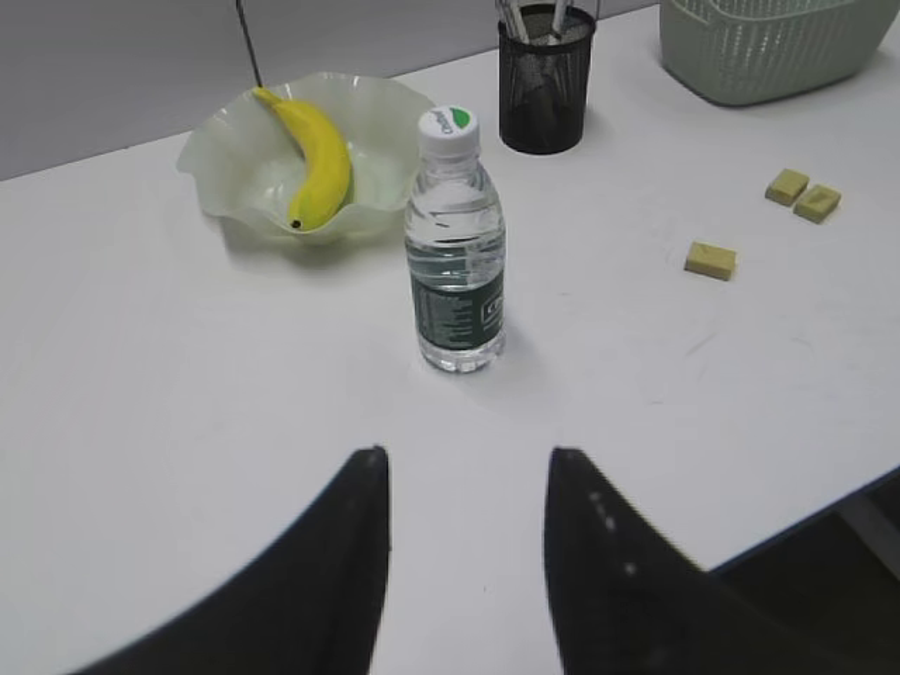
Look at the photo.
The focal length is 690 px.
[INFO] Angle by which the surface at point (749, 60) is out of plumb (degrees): 8°
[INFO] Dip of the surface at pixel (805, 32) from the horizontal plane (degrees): 85°
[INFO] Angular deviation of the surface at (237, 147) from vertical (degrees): 36°
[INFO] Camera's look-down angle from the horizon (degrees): 48°
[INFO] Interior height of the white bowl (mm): 51mm
